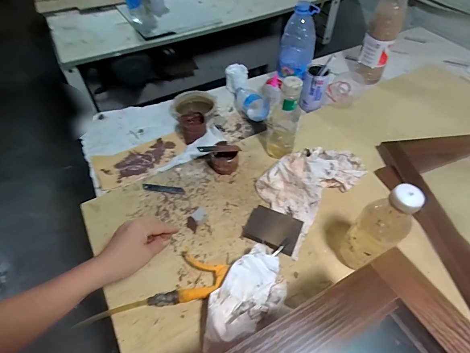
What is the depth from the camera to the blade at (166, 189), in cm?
65.4
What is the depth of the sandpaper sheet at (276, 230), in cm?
56.5
